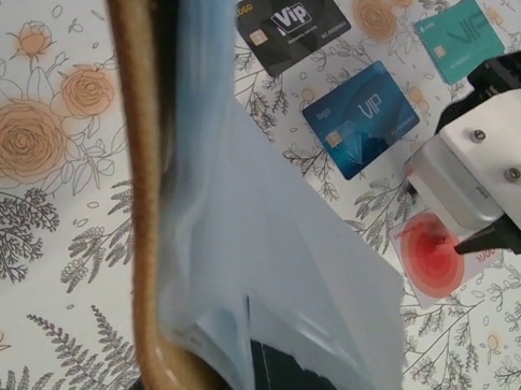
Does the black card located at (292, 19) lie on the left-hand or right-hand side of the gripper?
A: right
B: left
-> A: right
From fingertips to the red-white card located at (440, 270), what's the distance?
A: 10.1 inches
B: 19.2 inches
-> A: 10.1 inches
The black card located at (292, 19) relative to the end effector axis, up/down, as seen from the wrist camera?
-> Up by 0.5 inches.
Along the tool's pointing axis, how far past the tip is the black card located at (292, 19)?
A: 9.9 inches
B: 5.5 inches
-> A: 9.9 inches
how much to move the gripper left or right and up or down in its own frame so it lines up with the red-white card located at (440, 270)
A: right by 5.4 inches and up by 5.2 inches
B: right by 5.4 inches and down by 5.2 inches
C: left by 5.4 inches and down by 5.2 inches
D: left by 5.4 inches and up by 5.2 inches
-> B: right by 5.4 inches and down by 5.2 inches
